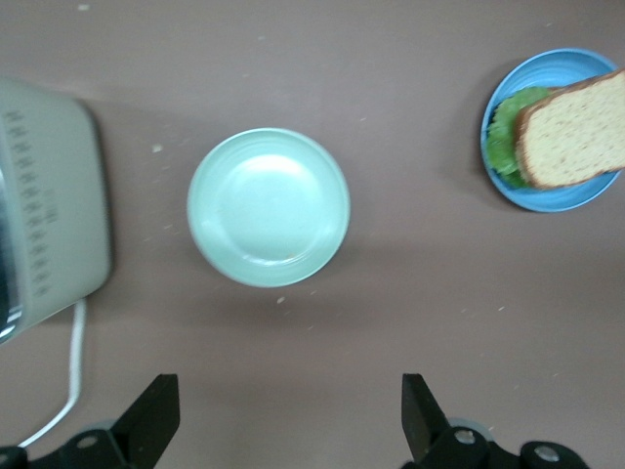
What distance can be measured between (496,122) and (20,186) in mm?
507

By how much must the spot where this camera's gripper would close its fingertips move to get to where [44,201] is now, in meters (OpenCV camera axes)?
(-0.248, -0.097, 0.193)

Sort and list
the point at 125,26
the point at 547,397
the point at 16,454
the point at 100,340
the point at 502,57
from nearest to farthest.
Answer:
the point at 16,454 < the point at 125,26 < the point at 502,57 < the point at 100,340 < the point at 547,397

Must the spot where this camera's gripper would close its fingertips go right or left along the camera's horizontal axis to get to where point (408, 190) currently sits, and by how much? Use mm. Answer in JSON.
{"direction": "right", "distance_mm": 134}

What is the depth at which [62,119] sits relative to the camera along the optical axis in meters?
0.396

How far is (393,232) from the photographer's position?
0.512m

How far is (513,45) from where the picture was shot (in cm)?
47.6

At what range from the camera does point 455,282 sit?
0.530 m

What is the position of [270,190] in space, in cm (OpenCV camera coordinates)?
(-5.8, -6.2, 48.6)

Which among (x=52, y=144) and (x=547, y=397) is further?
(x=547, y=397)

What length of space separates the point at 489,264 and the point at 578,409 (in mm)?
283

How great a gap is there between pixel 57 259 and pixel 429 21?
1.648 ft

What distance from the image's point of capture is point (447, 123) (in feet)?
1.607

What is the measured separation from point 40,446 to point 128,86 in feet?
1.704

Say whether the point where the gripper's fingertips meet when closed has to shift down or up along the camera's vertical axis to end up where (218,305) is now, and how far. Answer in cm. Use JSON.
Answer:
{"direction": "down", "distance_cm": 2.9}

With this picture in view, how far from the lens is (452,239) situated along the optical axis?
51.8 centimetres

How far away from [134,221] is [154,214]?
0.028 metres

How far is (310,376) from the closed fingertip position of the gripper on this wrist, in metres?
0.403

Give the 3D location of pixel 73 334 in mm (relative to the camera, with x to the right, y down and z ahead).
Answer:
(-330, 131, 512)

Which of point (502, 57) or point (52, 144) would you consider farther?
point (502, 57)

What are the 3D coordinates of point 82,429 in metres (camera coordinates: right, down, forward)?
(-0.336, 0.275, 0.540)

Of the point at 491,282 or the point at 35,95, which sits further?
the point at 491,282

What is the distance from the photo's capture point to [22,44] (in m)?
0.447

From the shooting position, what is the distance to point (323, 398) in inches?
21.70

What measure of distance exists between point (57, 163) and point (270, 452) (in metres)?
0.478

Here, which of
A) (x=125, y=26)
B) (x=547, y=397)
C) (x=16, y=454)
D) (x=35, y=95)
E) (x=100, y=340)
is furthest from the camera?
(x=547, y=397)

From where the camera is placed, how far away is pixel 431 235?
1.691 ft
